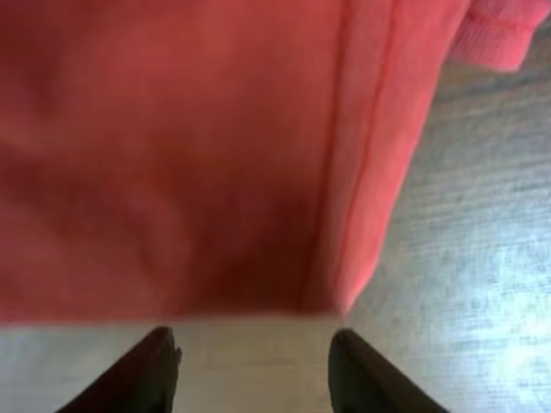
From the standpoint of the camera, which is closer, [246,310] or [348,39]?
[348,39]

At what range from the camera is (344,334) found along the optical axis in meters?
0.089

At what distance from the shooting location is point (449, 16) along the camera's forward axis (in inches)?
3.60

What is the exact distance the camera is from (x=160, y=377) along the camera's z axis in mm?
80

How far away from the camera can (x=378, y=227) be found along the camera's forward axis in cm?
11.1

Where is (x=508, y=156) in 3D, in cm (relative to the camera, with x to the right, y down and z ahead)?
(6.0, -1.3, 10.4)

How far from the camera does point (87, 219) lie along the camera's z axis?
0.386 ft

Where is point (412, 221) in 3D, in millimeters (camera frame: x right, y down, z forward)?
(38, 4, 111)

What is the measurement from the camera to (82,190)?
11.5 centimetres

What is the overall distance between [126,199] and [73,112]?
29 millimetres

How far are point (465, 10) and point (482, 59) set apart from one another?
0.042 ft

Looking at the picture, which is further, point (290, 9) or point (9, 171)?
point (9, 171)

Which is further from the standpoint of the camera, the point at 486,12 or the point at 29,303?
the point at 29,303

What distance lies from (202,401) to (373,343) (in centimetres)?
6.3

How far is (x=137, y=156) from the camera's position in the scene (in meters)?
0.111

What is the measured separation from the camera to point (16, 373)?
0.141 m

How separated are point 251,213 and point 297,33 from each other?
0.161ft

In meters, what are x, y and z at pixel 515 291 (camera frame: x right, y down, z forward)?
(0.068, 0.024, 0.115)

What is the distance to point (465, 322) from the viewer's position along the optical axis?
4.68 inches
